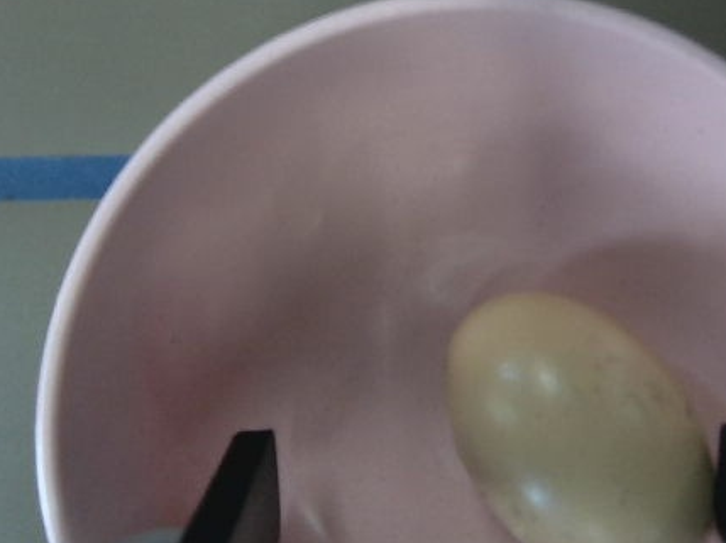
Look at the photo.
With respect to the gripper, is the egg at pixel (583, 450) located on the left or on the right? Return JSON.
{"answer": "right"}
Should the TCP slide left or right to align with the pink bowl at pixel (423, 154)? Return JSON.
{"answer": "left"}
